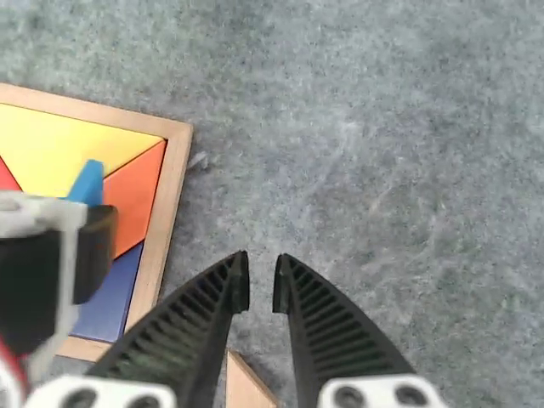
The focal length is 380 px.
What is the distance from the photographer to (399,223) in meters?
0.20

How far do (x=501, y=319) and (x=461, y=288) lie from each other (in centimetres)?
2.6

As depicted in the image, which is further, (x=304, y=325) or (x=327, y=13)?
(x=327, y=13)

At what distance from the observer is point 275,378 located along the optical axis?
0.19 m

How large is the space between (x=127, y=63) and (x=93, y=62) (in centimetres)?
1.7

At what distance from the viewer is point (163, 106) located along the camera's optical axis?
200 mm

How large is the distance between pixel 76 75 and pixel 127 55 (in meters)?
0.03

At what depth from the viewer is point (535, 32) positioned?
21.0cm

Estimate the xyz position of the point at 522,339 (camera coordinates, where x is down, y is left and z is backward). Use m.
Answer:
(0.072, -0.130, -0.197)

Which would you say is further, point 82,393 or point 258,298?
point 258,298

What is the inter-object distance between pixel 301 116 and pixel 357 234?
68 millimetres

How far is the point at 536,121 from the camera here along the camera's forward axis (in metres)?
0.21

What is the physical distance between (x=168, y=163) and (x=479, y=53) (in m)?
0.17

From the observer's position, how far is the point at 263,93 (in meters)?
0.20

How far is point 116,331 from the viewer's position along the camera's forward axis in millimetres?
183

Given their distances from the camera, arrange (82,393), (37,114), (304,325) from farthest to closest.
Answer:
(37,114)
(304,325)
(82,393)

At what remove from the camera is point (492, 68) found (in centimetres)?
20.7

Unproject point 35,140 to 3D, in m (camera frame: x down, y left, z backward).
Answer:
(-0.029, 0.113, -0.189)

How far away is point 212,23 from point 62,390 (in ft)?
0.61

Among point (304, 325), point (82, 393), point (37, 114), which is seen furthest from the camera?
point (37, 114)

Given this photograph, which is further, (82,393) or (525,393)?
(525,393)

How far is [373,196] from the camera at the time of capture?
0.656ft

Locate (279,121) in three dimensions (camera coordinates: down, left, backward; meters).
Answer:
(-0.040, -0.006, -0.202)
